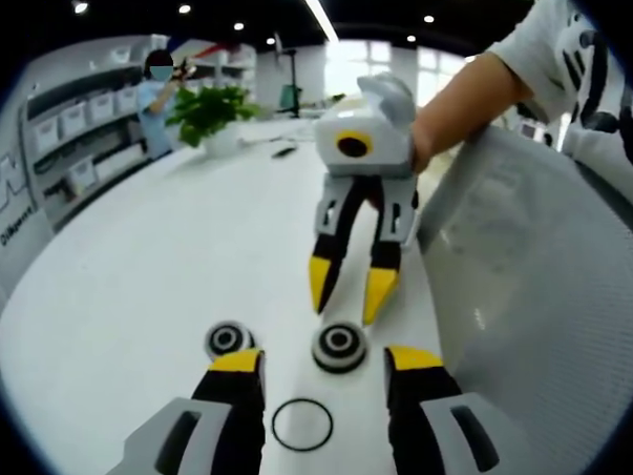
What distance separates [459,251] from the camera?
241 mm

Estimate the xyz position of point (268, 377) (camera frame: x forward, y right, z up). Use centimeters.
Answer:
(14.9, -3.9, -11.0)

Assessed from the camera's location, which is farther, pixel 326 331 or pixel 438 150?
pixel 438 150

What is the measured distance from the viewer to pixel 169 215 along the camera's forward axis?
390mm

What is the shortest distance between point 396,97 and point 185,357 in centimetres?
27.7

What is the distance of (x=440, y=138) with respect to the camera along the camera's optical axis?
224 millimetres

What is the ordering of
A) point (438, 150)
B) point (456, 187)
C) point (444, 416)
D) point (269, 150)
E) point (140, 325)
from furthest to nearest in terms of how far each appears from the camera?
point (269, 150) > point (456, 187) > point (438, 150) > point (140, 325) > point (444, 416)

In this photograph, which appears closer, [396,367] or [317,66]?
[396,367]

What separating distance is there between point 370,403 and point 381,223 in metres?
0.144

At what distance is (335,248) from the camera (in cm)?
19.0

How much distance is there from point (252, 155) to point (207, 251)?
53.2 cm

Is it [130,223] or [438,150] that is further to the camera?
[130,223]

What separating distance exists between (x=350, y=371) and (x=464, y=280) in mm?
169

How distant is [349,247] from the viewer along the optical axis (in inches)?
11.04

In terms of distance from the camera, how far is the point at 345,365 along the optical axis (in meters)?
0.143

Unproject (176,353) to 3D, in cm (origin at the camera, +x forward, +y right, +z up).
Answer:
(15.9, -13.3, -10.7)

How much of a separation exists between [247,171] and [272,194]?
0.198 m

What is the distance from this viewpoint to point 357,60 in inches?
146.99

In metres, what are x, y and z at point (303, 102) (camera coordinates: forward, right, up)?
(4.470, -0.300, 3.108)

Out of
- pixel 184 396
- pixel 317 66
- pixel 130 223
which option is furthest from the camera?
pixel 317 66

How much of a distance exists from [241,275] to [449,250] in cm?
26.4

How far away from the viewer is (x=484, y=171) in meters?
0.220

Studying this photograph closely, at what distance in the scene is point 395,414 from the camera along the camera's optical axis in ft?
0.200
